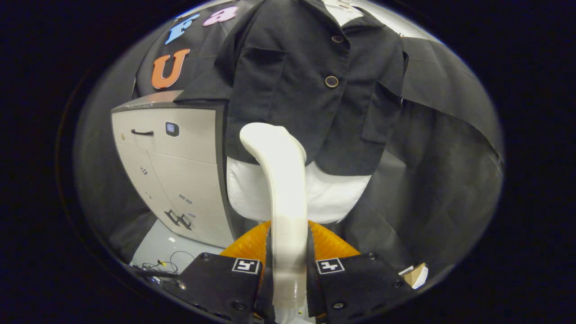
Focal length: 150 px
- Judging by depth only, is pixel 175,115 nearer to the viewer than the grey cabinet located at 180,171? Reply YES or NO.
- YES
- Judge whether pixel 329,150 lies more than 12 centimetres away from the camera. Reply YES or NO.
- YES
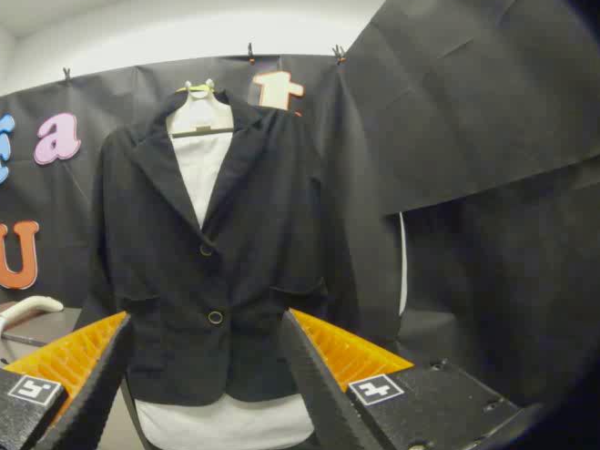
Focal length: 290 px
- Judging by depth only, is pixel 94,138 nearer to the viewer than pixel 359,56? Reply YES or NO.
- YES
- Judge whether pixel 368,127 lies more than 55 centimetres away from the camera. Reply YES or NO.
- YES
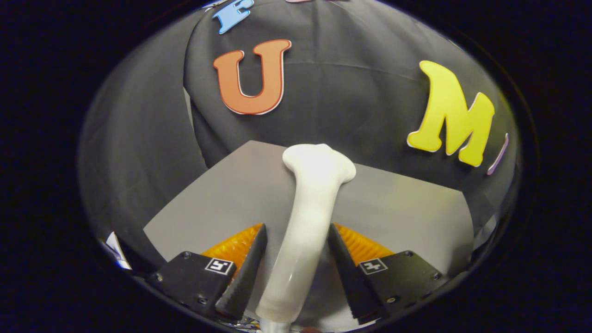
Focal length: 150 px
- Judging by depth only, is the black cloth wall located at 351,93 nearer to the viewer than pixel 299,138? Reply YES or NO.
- YES
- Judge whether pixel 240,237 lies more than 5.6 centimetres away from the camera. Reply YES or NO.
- YES
